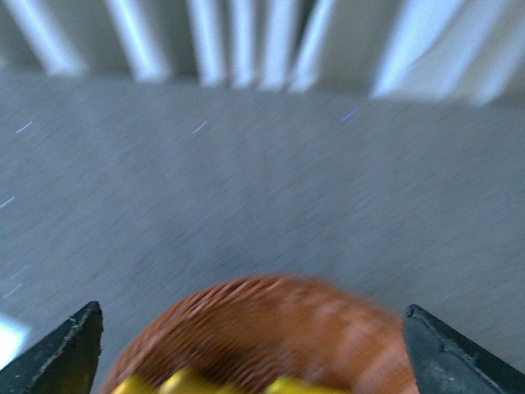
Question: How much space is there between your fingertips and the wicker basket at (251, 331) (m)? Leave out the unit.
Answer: 0.193

